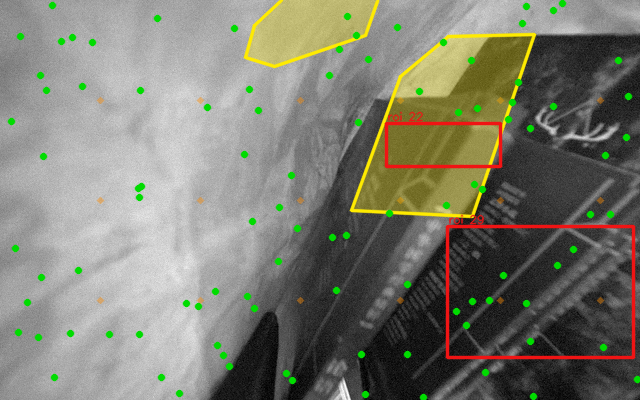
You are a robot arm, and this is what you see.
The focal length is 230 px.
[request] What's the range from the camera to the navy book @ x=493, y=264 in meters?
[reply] 0.100
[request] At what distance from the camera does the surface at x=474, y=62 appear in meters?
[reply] 0.147
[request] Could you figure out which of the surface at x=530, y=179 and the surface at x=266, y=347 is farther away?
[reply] surface at x=530, y=179
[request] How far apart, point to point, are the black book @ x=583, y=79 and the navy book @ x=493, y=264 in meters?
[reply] 0.088
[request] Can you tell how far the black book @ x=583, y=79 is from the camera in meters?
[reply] 0.104
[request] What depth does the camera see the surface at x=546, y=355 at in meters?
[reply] 0.094
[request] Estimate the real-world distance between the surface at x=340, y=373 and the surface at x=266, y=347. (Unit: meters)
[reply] 0.024
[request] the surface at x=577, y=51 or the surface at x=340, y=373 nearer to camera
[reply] surface at x=340, y=373
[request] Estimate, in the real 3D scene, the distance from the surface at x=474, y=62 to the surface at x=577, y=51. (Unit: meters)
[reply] 0.048
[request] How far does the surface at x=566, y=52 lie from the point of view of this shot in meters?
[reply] 0.111
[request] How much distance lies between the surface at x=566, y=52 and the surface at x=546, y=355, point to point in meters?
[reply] 0.127
